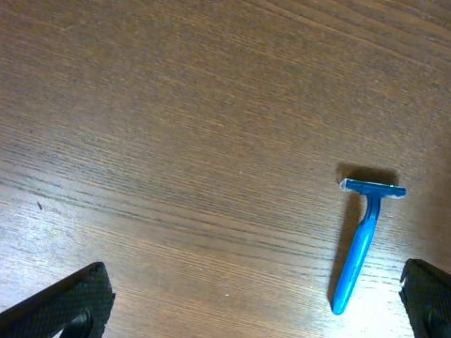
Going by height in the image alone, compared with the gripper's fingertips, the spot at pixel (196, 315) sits lower.
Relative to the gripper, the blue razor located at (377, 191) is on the right.
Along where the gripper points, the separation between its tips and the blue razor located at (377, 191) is 10.7 centimetres.
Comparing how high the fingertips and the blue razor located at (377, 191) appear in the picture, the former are lower.
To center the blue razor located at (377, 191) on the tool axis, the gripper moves 7.9 centimetres to the right and 3.1 centimetres down.
